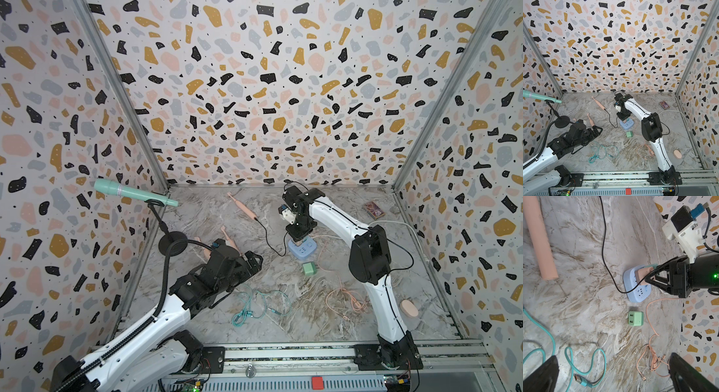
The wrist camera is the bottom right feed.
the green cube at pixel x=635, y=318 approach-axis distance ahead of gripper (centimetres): 19.9
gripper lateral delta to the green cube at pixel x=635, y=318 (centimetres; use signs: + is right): 6.9
